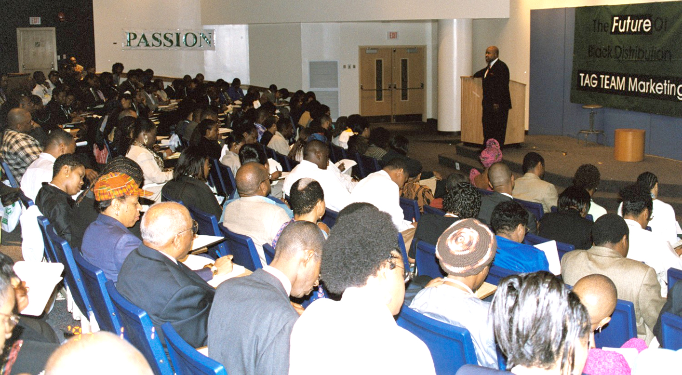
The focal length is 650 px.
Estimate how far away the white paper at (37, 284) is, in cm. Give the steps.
Opposite edges: (38, 261), (38, 316)
Actual size ≈ 26.9 cm
Size in pixels = 316 - 261 = 55 px
Depth = focal length · actual size / size in pixels = 650 · 26.9 / 55 = 317.9 cm
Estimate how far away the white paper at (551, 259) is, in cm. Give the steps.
Opposite edges: (546, 241), (555, 275)
Actual size ≈ 21.0 cm
Size in pixels = √((555 - 546)² + (275 - 241)²) = 35 px
Depth = focal length · actual size / size in pixels = 650 · 21.0 / 35 = 390.0 cm
